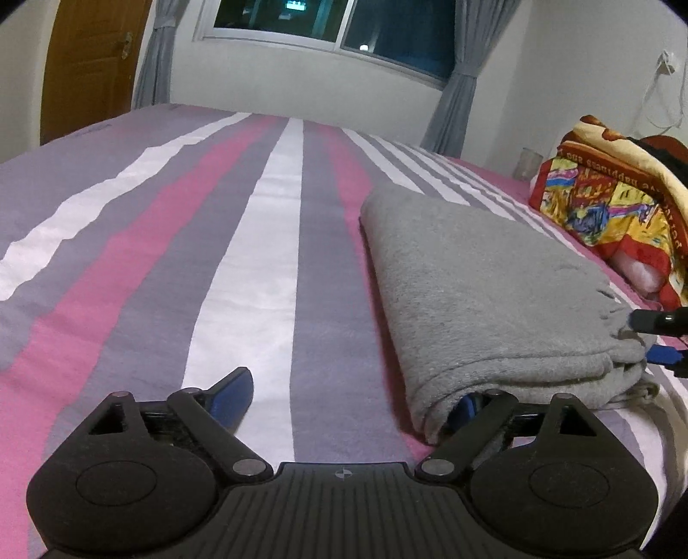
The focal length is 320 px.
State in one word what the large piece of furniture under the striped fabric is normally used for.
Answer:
Sleeping
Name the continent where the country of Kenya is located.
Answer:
Africa
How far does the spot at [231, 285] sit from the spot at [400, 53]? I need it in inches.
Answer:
79
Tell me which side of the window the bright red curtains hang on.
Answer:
The curtains are grey, not bright red, and they hang on both sides of the window.
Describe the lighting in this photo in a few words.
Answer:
Indoor light, dark outside the window
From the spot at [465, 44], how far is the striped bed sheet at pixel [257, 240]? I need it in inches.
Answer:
81
